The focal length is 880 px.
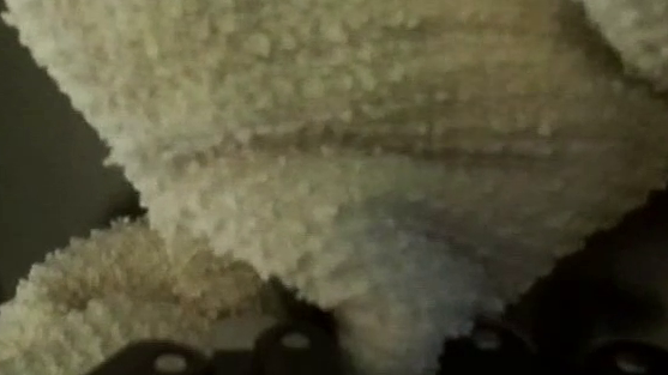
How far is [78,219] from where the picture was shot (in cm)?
20.5

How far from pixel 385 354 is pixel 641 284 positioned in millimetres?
59

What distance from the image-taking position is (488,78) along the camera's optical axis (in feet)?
0.443

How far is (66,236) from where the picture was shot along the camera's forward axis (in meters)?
0.208

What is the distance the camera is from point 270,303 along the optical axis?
140mm

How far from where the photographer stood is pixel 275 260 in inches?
5.27

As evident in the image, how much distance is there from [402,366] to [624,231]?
5.4cm

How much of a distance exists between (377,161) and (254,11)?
2.9 centimetres

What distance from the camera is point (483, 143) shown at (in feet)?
0.447

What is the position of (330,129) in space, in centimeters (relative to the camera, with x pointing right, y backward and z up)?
(-0.1, -13.5, 0.9)

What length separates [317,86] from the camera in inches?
5.25

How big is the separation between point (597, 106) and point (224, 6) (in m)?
0.057

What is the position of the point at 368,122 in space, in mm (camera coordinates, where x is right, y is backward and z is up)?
(5, -135, 10)

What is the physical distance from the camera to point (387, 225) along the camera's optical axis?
0.437ft

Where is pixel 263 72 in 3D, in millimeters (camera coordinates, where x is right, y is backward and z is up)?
(-11, -133, 17)

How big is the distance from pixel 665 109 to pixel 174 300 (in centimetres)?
8.2

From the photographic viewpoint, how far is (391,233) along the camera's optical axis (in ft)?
0.436

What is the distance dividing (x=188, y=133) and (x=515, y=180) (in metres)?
0.050
